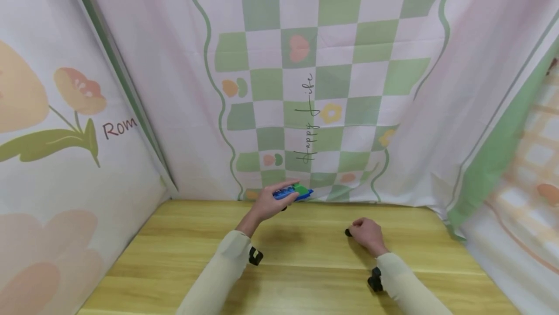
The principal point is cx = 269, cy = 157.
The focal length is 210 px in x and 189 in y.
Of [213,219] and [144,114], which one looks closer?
[144,114]

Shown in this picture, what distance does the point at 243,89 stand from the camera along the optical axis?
535mm

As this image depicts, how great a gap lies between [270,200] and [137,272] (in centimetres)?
45.0

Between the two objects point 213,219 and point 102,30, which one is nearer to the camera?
point 102,30

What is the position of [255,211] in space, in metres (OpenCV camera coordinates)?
(-0.031, 0.137, 0.477)

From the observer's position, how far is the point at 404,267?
0.444 metres

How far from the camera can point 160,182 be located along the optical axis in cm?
77.0

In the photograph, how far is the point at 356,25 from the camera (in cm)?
44.8

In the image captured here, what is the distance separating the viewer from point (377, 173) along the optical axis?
0.702 m

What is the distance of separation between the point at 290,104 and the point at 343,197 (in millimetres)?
428

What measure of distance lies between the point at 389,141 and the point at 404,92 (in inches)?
5.97

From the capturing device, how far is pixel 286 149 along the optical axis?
649 millimetres

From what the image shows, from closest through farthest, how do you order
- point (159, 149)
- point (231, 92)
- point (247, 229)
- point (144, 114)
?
point (247, 229) < point (231, 92) < point (144, 114) < point (159, 149)

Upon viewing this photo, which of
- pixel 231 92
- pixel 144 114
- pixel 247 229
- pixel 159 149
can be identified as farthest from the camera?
pixel 159 149

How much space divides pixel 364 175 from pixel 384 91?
11.91 inches

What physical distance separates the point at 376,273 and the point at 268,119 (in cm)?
49.4

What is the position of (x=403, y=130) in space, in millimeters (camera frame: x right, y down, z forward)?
(396, -90, 613)

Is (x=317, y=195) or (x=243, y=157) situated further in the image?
(x=317, y=195)

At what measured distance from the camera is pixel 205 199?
851 mm

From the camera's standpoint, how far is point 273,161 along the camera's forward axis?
688 mm

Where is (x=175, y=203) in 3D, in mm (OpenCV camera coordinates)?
(-370, 200, 825)

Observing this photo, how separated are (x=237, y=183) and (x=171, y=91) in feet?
1.278

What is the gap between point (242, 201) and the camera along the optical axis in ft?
2.748
